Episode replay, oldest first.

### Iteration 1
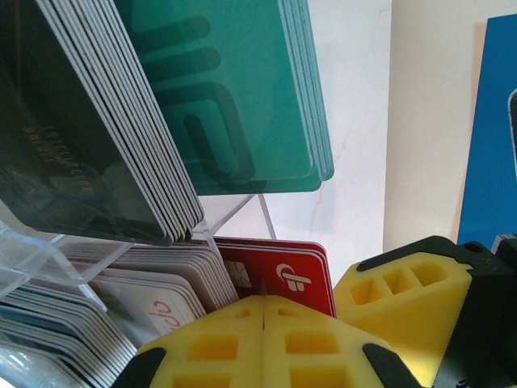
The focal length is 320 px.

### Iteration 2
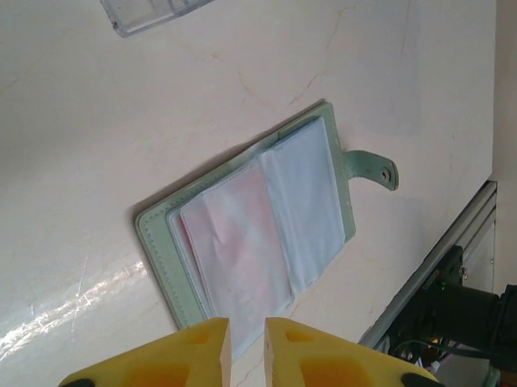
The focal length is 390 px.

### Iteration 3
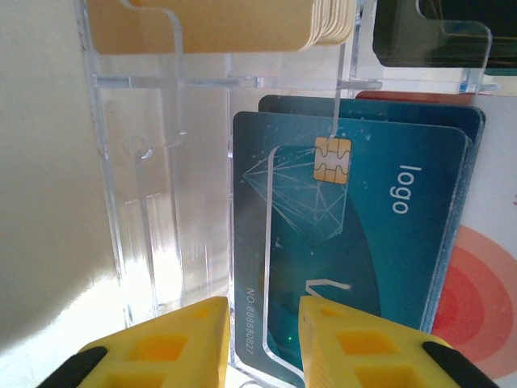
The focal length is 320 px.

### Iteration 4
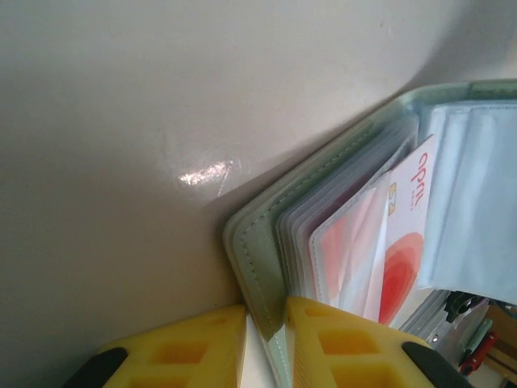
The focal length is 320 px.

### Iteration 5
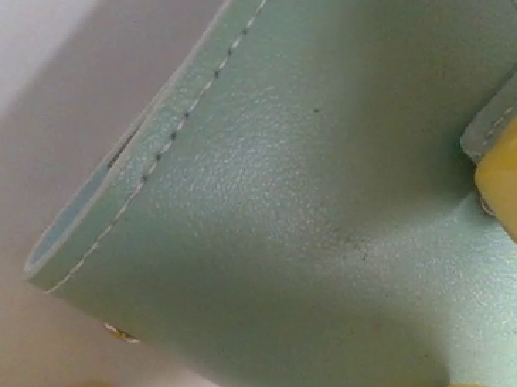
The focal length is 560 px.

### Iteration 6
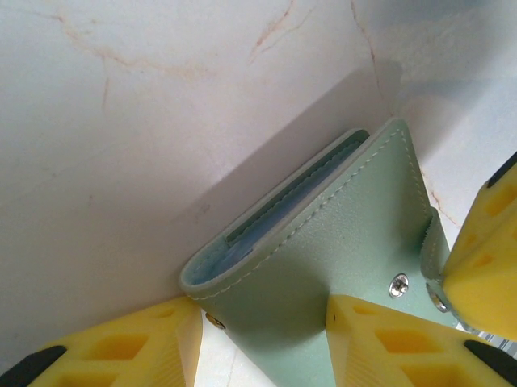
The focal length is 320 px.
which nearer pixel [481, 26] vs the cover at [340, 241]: The cover at [340, 241]
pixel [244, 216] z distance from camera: 9.3 centimeters
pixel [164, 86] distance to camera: 7.5 centimeters
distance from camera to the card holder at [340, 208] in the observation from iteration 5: 7.8 centimeters
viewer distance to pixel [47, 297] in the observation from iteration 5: 8.5 centimeters
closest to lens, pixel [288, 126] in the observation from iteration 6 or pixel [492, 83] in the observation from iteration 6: Pixel [288, 126] in the observation from iteration 6
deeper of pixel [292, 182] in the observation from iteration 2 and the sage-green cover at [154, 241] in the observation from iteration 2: Pixel [292, 182] in the observation from iteration 2
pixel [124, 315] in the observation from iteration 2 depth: 16.7 centimeters
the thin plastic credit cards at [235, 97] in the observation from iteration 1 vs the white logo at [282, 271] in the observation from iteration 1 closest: The thin plastic credit cards
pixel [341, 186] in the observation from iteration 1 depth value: 41.1 centimeters
